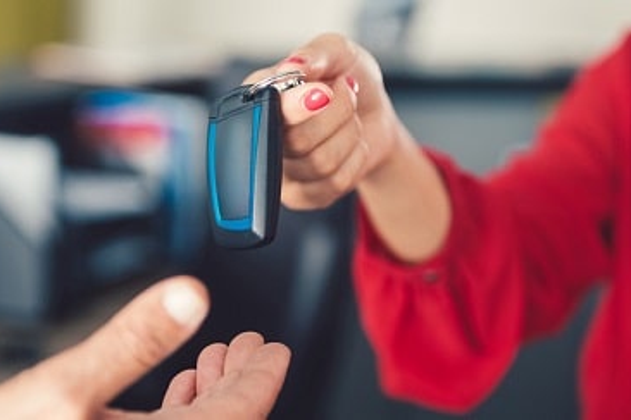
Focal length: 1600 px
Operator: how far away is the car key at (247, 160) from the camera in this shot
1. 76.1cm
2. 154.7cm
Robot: 1
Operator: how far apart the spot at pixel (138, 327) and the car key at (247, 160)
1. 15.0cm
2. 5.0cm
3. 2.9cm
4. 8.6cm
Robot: 1
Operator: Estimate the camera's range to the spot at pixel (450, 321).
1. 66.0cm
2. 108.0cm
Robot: 2
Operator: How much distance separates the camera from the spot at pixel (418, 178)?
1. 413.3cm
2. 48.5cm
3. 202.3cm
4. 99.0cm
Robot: 4
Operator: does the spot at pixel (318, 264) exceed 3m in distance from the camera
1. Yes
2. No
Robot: 2
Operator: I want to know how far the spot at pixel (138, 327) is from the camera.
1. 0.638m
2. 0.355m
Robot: 1
